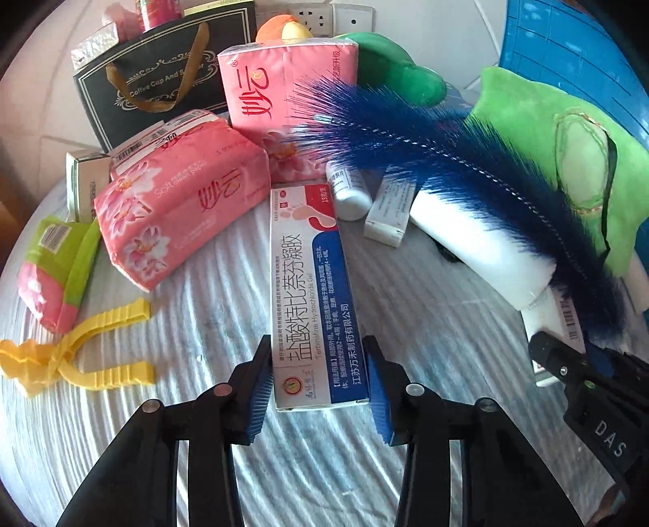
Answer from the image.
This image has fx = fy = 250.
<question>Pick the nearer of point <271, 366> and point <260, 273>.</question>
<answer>In this photo, of point <271, 366> and point <260, 273>, the one closer to the camera is point <271, 366>.</answer>
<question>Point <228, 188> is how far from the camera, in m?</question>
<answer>The photo places point <228, 188> at a depth of 0.139 m.</answer>
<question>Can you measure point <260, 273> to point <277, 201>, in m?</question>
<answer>The actual distance between point <260, 273> and point <277, 201> is close to 0.046 m.</answer>
